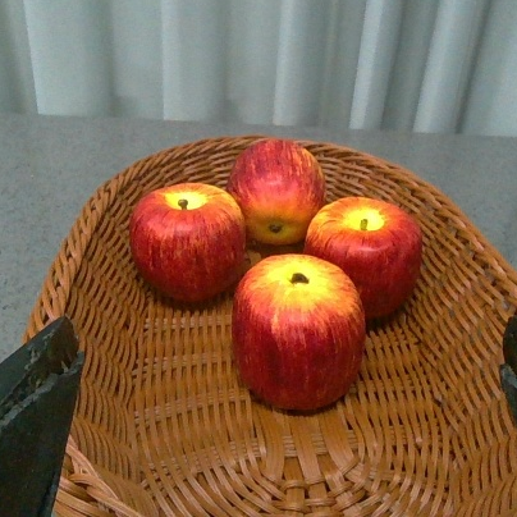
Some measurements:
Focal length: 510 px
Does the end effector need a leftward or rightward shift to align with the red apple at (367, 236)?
right

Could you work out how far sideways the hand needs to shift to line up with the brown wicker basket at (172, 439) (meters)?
left 0.038 meters

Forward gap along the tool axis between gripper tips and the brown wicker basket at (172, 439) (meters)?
~0.077 meters

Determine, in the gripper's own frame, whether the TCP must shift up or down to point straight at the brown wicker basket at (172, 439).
down

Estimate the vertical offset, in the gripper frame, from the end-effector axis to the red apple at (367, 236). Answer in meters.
down 0.081 meters

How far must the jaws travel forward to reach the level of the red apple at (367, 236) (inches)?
~6.4 inches

